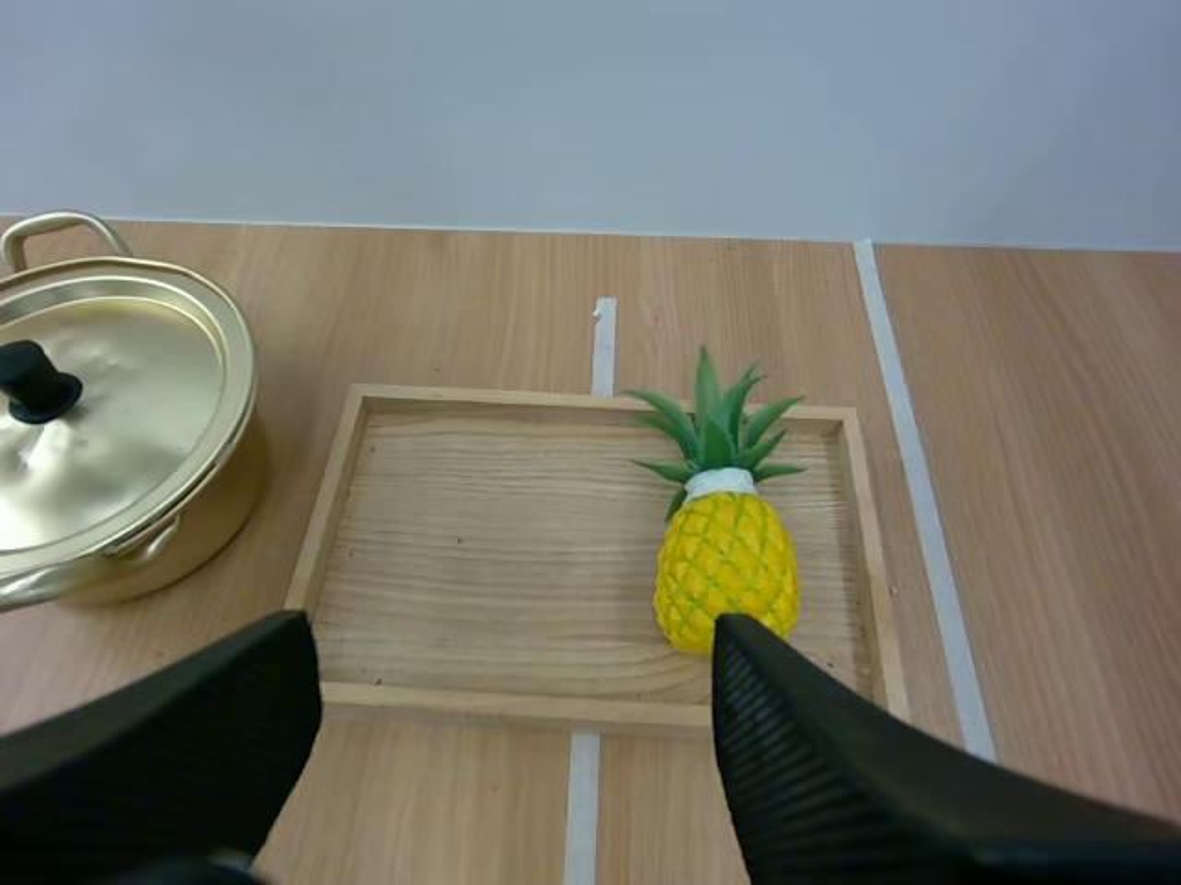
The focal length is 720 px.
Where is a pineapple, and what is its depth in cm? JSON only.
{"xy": [727, 554], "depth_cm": 27.3}
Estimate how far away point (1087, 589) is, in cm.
33.3
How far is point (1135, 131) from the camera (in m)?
0.391
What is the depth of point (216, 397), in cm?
30.8
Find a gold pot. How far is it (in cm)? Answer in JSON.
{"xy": [133, 460], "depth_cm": 28.8}
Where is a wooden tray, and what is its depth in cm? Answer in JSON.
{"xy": [477, 566], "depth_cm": 33.1}
